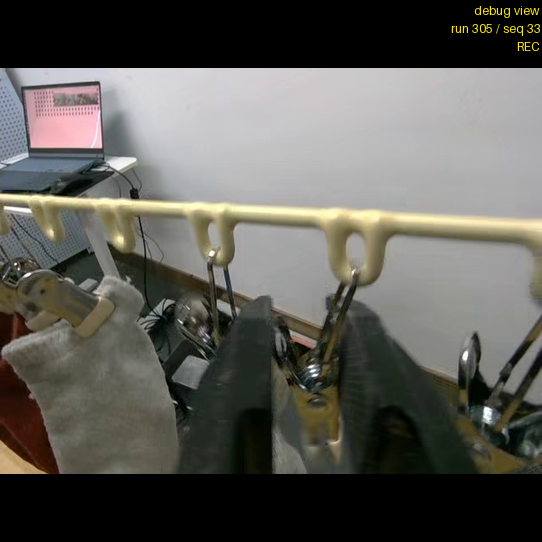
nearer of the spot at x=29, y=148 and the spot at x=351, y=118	The spot at x=351, y=118
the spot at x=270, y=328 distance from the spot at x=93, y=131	120.8 cm
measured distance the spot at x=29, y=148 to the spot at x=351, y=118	111.0 cm
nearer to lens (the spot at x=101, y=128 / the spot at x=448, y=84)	The spot at x=448, y=84
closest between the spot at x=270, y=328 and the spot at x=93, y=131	The spot at x=270, y=328
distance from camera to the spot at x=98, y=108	102.7 cm
